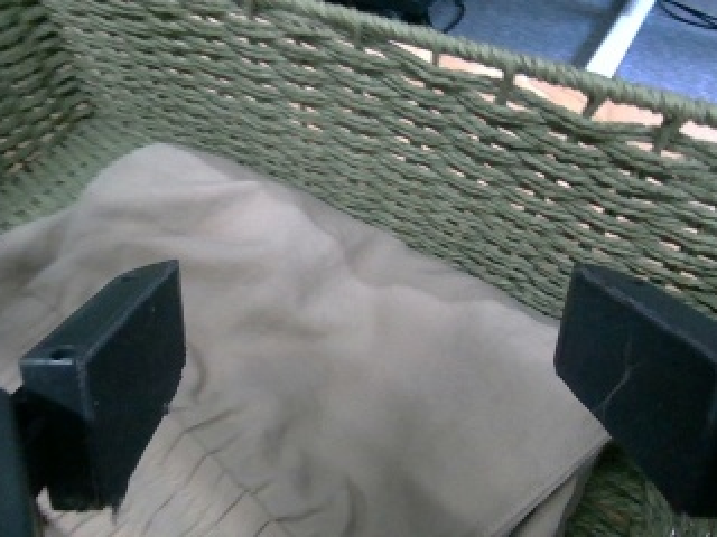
I'd like to know how much farther point column 606, row 30 is than point column 162, row 90 from where the camera is. Round it.
Just about 125 cm.
Judging by depth only, is point column 373, row 88 nearer to the viewer than point column 84, row 323?
no
what is distance of point column 628, row 204 to the camera
Round it.
17 cm from the camera.
How far does the camera sit from point column 314, row 48? Round it.
19 cm.
Point column 162, row 90 to point column 314, row 48, how far? Round it.
Somewhere around 12 cm.
